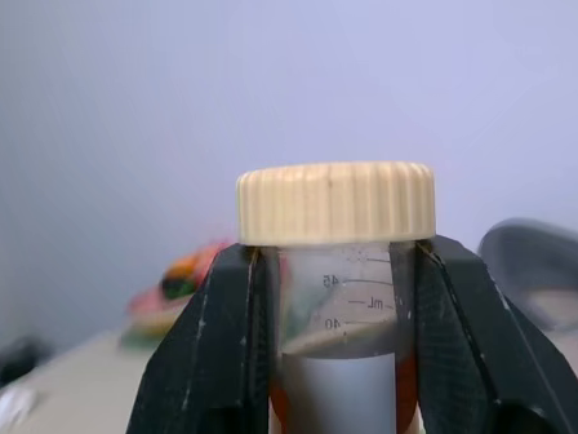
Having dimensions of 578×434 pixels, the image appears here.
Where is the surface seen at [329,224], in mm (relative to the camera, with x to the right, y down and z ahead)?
(6, 1, 78)

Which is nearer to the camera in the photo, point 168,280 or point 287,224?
point 287,224

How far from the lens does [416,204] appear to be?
0.267 feet

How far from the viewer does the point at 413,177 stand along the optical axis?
3.18 inches

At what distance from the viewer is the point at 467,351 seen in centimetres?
6.4

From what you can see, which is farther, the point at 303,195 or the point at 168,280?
the point at 168,280

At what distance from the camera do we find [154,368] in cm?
6.3

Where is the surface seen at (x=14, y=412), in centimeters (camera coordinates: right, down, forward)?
(-35.7, 25.4, 65.0)

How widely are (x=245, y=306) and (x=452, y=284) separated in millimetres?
30

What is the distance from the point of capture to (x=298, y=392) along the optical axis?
81mm

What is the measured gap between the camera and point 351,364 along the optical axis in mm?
79

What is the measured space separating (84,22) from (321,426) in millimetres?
918

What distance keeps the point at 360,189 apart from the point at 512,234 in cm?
49.2

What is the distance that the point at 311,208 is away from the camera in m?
0.078

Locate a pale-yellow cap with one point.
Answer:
(336,203)

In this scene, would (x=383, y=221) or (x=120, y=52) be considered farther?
(x=120, y=52)

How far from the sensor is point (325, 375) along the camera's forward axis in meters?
0.079
